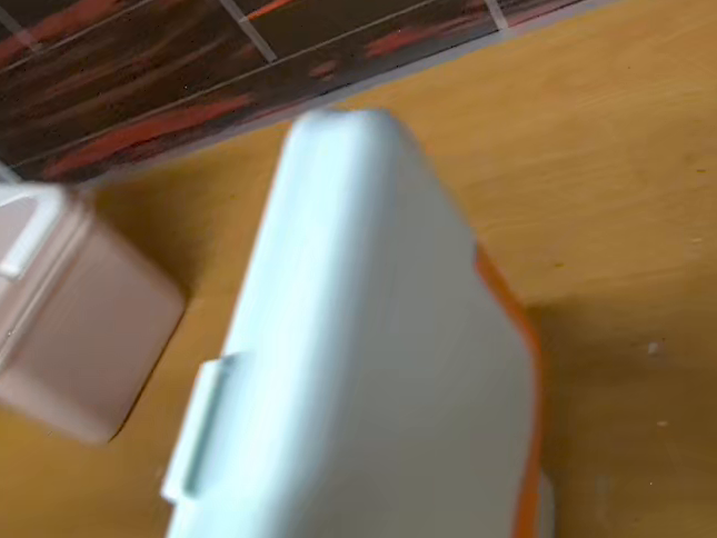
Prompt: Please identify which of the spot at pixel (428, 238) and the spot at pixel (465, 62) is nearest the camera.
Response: spot at pixel (428, 238)

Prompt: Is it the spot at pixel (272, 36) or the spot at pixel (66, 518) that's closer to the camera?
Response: spot at pixel (66, 518)

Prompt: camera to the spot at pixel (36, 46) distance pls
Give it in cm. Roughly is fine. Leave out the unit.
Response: 80

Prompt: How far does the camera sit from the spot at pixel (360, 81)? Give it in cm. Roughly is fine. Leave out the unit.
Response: 76

